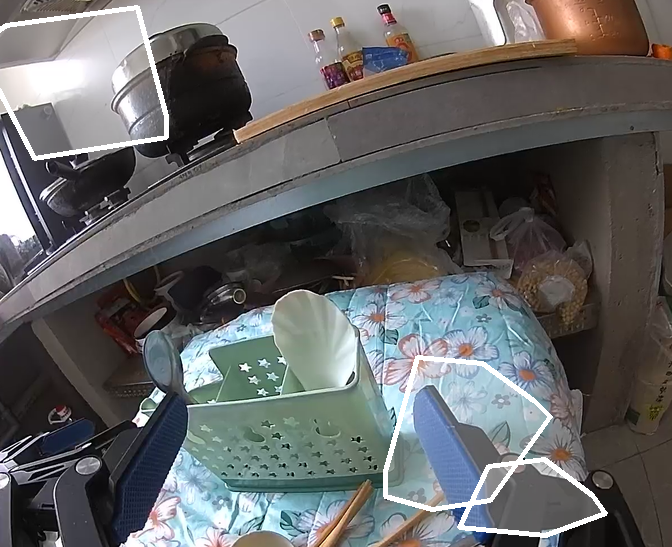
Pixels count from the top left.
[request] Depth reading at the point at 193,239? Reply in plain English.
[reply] Around 526mm.
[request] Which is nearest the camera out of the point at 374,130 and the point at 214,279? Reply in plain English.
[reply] That would be the point at 374,130.
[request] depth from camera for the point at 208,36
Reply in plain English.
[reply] Roughly 473mm from the viewpoint.
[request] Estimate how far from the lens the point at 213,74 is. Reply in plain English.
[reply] 542mm, roughly.
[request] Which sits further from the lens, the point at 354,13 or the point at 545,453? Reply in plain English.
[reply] The point at 354,13 is farther.
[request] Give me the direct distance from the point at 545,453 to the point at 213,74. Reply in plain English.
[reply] Looks like 722mm.
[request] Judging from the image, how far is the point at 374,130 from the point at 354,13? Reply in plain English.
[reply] Estimated: 648mm.
